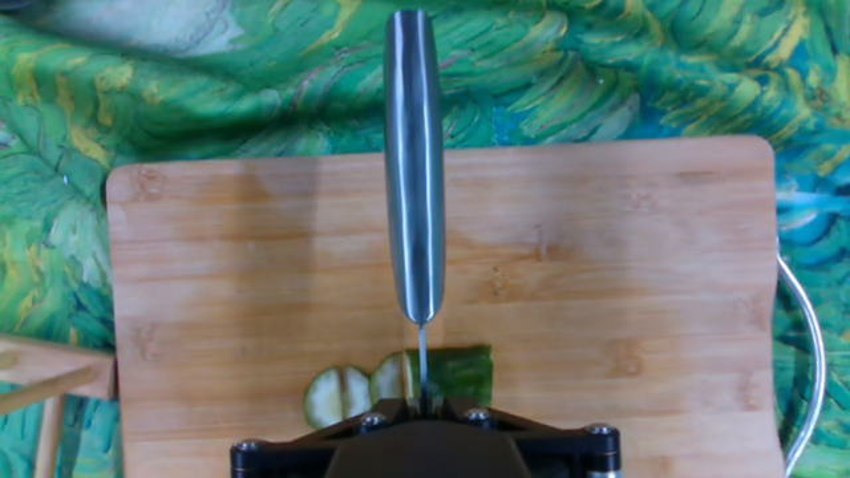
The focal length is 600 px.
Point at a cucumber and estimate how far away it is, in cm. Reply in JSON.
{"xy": [338, 402], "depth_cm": 29.7}
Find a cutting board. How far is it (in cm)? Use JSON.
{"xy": [612, 270], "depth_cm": 30.0}
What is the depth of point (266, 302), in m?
0.304
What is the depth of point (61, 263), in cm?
32.1
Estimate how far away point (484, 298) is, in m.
0.302
